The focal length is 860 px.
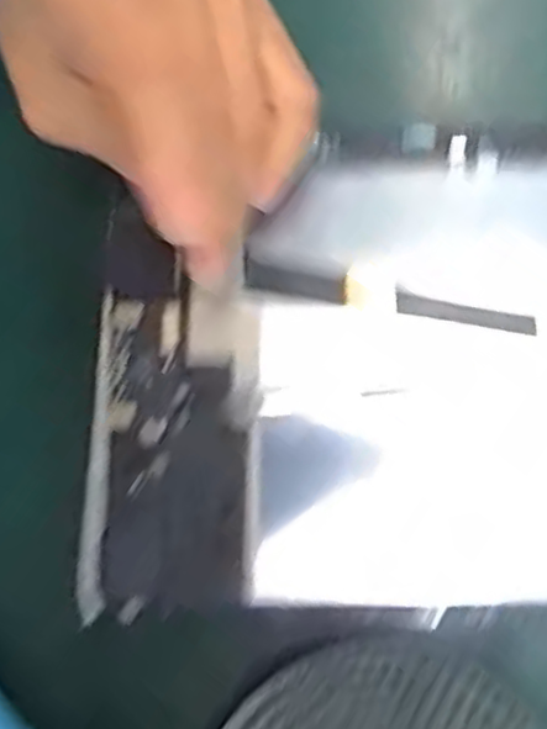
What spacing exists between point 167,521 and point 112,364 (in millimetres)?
51

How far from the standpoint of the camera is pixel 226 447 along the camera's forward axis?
27.0cm

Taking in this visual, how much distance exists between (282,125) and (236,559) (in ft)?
0.419

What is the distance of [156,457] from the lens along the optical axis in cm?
27.3

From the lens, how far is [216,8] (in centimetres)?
21.6

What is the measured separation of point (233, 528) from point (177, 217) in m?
0.106

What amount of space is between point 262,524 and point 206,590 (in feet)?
0.080

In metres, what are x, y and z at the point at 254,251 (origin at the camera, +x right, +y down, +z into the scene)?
(-0.006, -0.037, 0.279)

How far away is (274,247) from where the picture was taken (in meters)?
0.279

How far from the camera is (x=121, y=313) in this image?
0.280 meters

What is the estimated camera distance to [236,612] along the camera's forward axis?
26.9cm

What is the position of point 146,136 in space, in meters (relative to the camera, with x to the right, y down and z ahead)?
(-0.029, -0.052, 0.196)

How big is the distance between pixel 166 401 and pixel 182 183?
0.305 ft

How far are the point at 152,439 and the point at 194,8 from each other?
13.0cm

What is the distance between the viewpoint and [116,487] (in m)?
0.275

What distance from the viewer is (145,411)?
275 millimetres

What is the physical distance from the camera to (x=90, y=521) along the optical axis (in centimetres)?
27.7

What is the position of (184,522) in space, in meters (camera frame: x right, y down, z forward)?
(-0.025, 0.046, 0.269)
